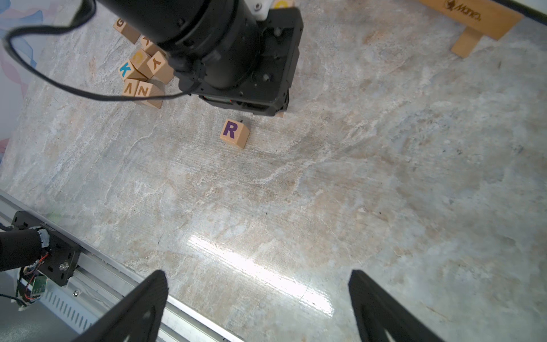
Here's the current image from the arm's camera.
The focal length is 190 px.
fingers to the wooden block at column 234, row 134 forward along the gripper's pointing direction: 19.9 cm
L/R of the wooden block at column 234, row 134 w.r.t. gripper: left
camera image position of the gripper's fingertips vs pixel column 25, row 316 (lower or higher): higher
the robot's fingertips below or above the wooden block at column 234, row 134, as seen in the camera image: below
